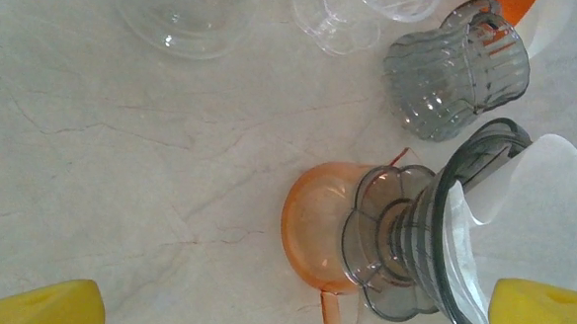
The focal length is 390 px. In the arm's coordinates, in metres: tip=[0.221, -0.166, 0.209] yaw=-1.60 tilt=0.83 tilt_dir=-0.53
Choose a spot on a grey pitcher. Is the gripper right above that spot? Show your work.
Grey pitcher: at (451, 73)
Going straight down, the gripper lands at: (160, 270)
Offset right in the image ≈ 0.197 m
Offset up in the image ≈ 0.150 m
Image right, in the arm's axes = (cos(yaw), sin(yaw)) = (cos(-1.60), sin(-1.60)) = (-0.029, -1.000)
Image up, in the arm's axes = (-sin(yaw), cos(yaw)) = (1.000, -0.029)
Move = offset right × image right + offset up × image up = 0.197 × (-0.029, -1.000) + 0.150 × (1.000, -0.029) = (0.144, -0.201) m
Goal = tip + move = (0.221, -0.166) + (0.144, -0.201) = (0.365, -0.367) m
Distance to move = √(0.144² + (-0.201)²) = 0.247 m
Lined up (within 0.02 m)? 0.247 ≥ 0.02, so no
